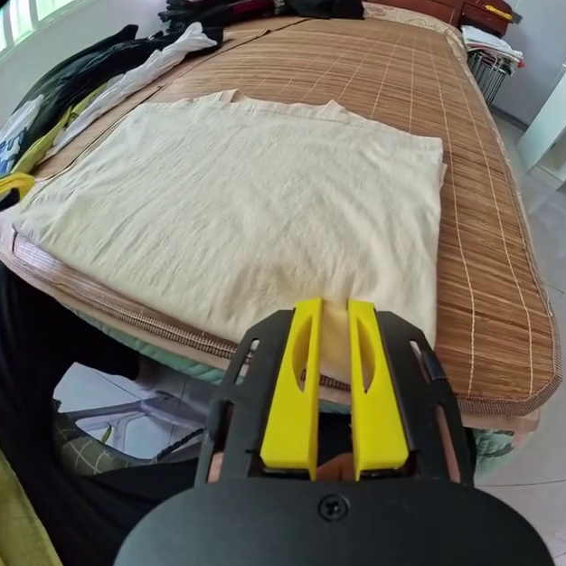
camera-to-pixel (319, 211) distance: 27.4 cm
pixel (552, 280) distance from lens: 85.2 cm
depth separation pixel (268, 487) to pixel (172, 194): 26.8 cm
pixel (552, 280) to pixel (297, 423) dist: 163.8 cm
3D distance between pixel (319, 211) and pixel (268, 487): 26.5 cm
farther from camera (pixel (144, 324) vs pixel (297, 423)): Pixel (144, 324)
